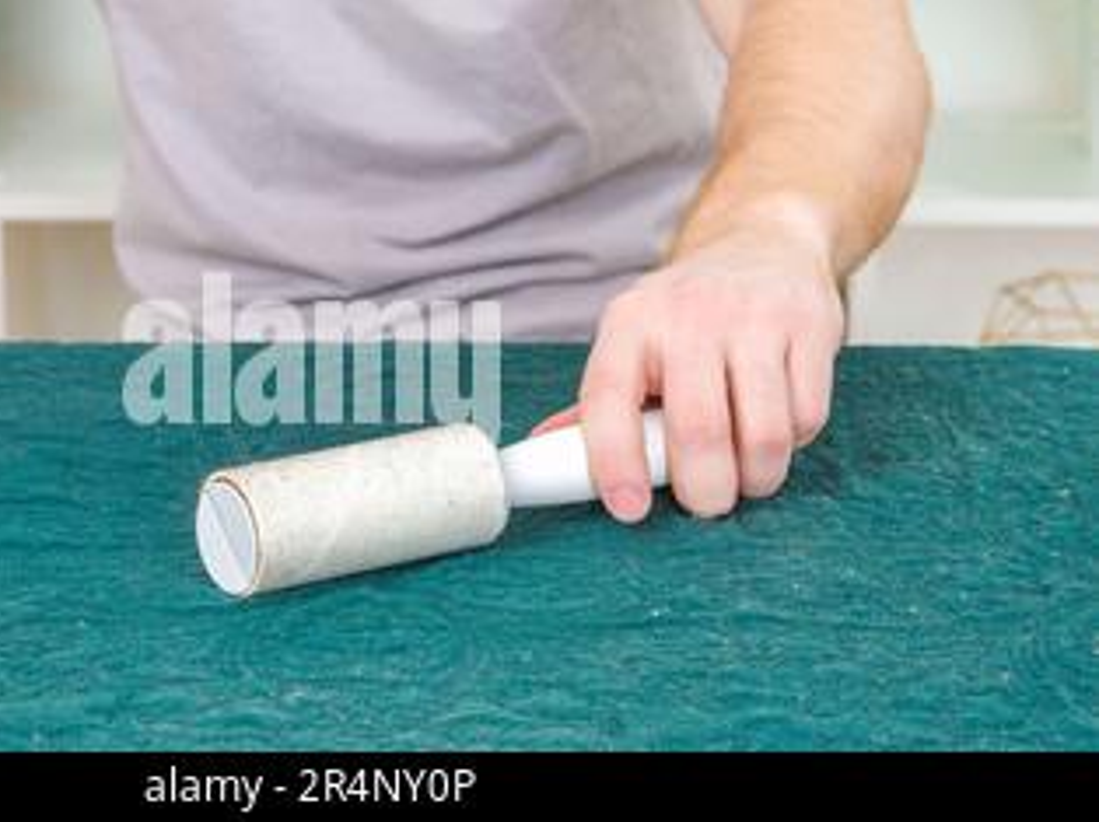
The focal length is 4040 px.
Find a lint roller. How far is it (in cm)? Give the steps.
Position in the image: (386, 501)
Edges: (197, 540), (663, 445)
Span in the image = √((663 - 197)² + (540 - 445)²) = 476 px
Actual span ≈ 16.8 cm
Distance from the camera = focal length · actual span / span in the image = 4040 · 16.8 / 476 = 142.6 cm
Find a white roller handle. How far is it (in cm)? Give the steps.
Position in the image: (568, 466)
Edges: (505, 480), (666, 445)
Span in the image = √((666 - 505)² + (480 - 445)²) = 165 px
Actual span ≈ 6.1 cm
Distance from the camera = focal length · actual span / span in the image = 4040 · 6.1 / 165 = 149.4 cm
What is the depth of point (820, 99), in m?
1.682
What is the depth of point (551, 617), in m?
1.400
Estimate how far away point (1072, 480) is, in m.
1.537
